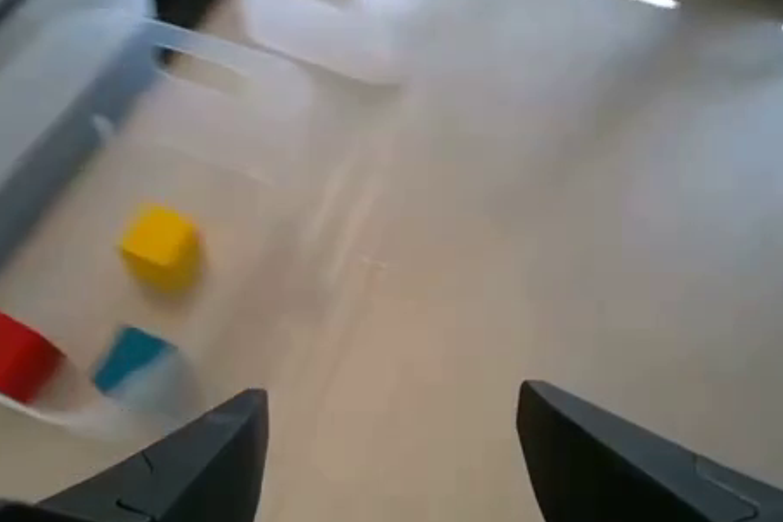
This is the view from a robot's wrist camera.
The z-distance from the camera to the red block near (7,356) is 24.0 centimeters.
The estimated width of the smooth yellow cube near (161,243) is 3.9 centimeters.
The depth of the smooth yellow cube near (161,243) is 27.2 centimeters.
